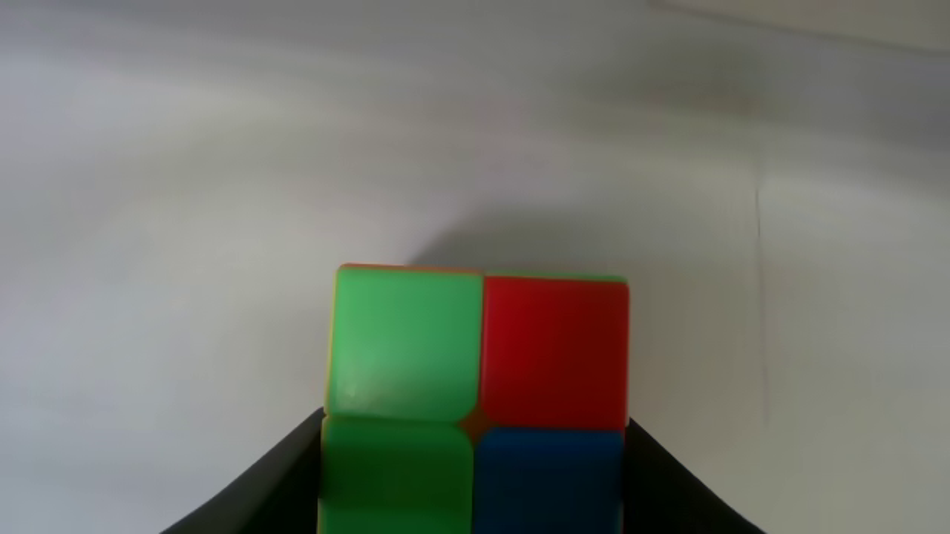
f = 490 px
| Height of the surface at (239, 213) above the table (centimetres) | 0.0 |
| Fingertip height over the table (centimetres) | 3.8 |
